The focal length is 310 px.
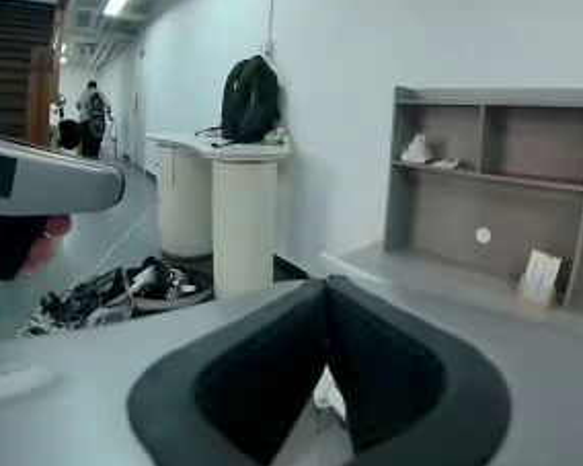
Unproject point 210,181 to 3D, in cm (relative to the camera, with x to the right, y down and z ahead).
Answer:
(-49.3, -29.3, 185.9)

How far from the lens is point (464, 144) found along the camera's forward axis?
3.026ft

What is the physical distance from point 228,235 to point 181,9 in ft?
9.006

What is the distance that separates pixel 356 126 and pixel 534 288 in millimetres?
915

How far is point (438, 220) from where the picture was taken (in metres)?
1.076

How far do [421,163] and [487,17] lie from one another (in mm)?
553

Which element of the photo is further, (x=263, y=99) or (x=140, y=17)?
(x=140, y=17)

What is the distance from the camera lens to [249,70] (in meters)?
1.502

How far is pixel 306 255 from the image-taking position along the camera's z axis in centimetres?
172.5

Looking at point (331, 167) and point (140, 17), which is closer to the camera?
point (331, 167)

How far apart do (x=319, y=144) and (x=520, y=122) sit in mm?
922

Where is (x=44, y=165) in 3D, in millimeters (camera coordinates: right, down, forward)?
(-107, -21, 116)

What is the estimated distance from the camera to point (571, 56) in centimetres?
58.0

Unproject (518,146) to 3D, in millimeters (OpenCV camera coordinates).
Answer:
(702, -224, 790)

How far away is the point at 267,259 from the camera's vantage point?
4.886ft

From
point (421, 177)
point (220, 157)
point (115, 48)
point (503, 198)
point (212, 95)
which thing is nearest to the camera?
point (503, 198)

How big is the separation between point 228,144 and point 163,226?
79.1 cm

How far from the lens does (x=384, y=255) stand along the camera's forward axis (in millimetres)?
1116

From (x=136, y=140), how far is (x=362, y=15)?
13.959 ft

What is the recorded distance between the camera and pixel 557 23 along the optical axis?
57.0cm

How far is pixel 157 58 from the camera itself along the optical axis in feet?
11.050

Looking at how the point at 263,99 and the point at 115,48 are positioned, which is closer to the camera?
the point at 263,99

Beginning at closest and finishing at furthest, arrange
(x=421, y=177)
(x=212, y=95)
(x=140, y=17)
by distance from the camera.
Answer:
1. (x=421, y=177)
2. (x=212, y=95)
3. (x=140, y=17)
